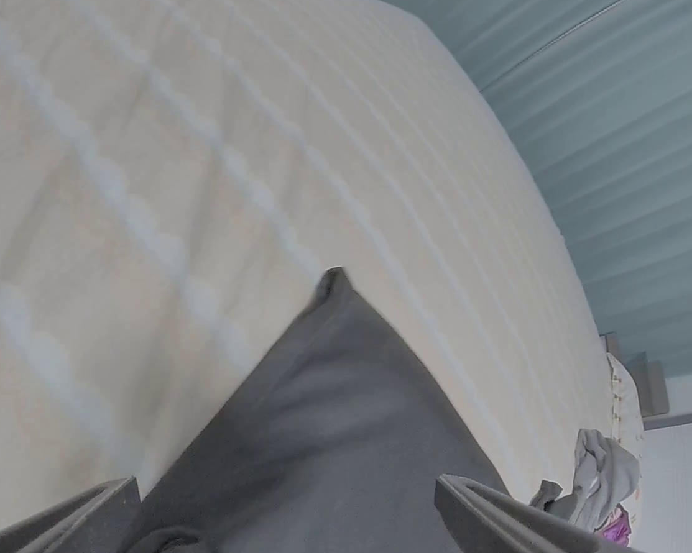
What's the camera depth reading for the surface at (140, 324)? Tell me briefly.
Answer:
Looking through the camera, the surface at (140, 324) is about 0.130 m away.
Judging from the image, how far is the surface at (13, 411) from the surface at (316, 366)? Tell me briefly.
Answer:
The distance separating the surface at (13, 411) and the surface at (316, 366) is roughly 0.155 m.
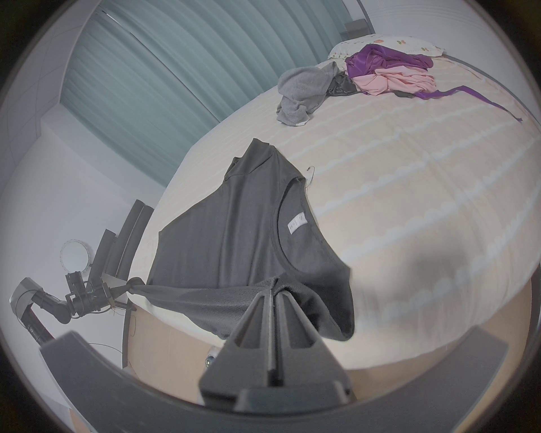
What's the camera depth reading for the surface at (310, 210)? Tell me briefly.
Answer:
Looking through the camera, the surface at (310, 210) is about 0.216 m away.
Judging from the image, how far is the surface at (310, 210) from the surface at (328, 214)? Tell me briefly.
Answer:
The distance separating the surface at (310, 210) and the surface at (328, 214) is roughly 0.028 m.
